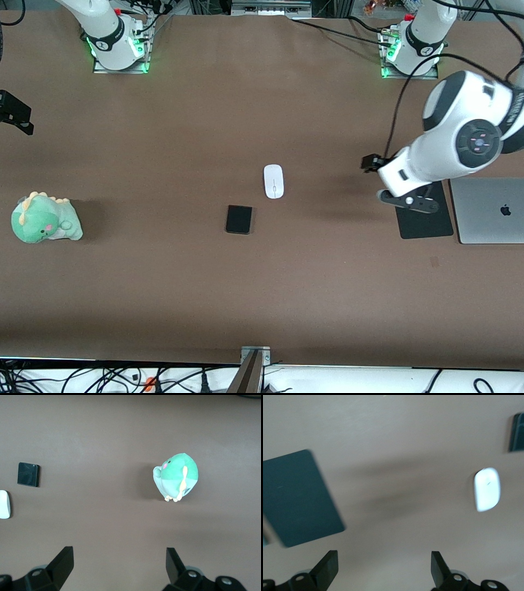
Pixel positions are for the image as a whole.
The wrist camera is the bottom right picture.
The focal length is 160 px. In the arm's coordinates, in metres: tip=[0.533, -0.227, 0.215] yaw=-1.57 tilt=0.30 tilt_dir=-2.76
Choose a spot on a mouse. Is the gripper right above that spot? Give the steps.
Mouse: pixel (487, 489)
Where the gripper would land: (378, 486)
Gap right in the picture ≈ 0.273 m
Gap up in the picture ≈ -0.017 m
Picture right, in the arm's axes = (cos(yaw), sin(yaw)) = (cos(-1.57), sin(-1.57)) = (0.001, -1.000)
Picture up, in the arm's axes = (-sin(yaw), cos(yaw)) = (1.000, 0.001)
Move = gap right · picture right + gap up · picture up = 0.273 · (0.001, -1.000) + (-0.017) · (1.000, 0.001) = (-0.017, -0.273) m
Goal = tip + move = (0.533, -0.227) + (-0.017, -0.273) = (0.516, -0.500) m
Distance to move = √((-0.017)² + (-0.273)²) = 0.274 m
Lined up (within 0.02 m)? 0.274 ≥ 0.02, so no
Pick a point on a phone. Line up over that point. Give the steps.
Phone: pixel (516, 431)
Where the gripper would land: (378, 486)
Gap right in the picture ≈ 0.321 m
Gap up in the picture ≈ 0.116 m
Picture right, in the arm's axes = (cos(yaw), sin(yaw)) = (cos(-1.57), sin(-1.57)) = (0.001, -1.000)
Picture up, in the arm's axes = (-sin(yaw), cos(yaw)) = (1.000, 0.001)
Move = gap right · picture right + gap up · picture up = 0.321 · (0.001, -1.000) + 0.116 · (1.000, 0.001) = (0.116, -0.321) m
Goal = tip + move = (0.533, -0.227) + (0.116, -0.321) = (0.649, -0.548) m
Distance to move = √(0.116² + (-0.321)²) = 0.341 m
Lined up before moving (within 0.02 m)? 0.341 ≥ 0.02, so no
